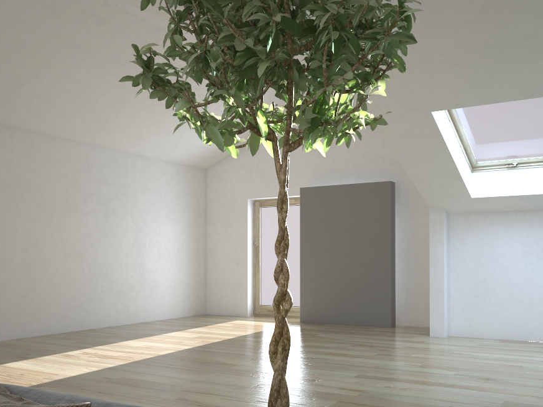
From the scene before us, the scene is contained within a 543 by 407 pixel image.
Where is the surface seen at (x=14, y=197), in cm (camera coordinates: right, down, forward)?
(-334, -7, 752)

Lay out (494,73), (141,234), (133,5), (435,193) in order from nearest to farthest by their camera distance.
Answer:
(494,73), (133,5), (435,193), (141,234)

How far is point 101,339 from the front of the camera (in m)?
7.21

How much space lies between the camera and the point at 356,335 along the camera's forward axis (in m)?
7.29

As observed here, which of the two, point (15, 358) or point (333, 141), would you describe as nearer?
point (15, 358)

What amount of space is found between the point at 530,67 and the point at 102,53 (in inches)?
184

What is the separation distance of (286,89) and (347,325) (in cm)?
746

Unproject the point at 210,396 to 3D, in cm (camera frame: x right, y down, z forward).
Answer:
(-46, 145, 407)

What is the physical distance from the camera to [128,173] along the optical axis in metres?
9.18

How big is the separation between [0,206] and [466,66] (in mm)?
5870

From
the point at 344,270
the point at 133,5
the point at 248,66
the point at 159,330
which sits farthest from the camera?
the point at 344,270

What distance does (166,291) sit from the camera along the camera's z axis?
9693 mm

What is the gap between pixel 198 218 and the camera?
1052 cm

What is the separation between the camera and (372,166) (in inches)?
351

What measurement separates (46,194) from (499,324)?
250 inches

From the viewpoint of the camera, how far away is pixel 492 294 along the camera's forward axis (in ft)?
22.7

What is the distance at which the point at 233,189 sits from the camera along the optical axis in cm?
1040

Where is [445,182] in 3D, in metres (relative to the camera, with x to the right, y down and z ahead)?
(2.10, -0.25, 6.61)

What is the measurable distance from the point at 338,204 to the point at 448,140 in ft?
10.2

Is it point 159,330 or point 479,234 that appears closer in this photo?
point 479,234

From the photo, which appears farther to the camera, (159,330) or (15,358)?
(159,330)

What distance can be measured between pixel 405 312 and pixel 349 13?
25.2 ft

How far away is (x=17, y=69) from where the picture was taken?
658 cm
